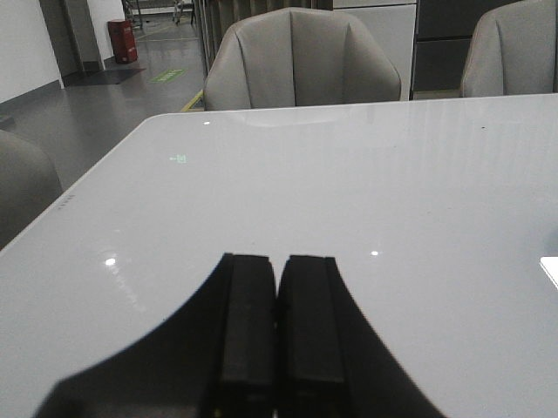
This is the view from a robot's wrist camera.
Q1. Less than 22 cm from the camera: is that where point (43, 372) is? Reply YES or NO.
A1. NO

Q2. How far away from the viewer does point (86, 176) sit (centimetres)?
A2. 64.2 cm

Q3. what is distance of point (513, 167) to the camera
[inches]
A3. 22.1 in

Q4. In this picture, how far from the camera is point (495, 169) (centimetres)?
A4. 55.9 cm

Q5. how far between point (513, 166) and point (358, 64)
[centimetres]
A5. 58.2 cm

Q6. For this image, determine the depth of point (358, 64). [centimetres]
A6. 106.1 cm

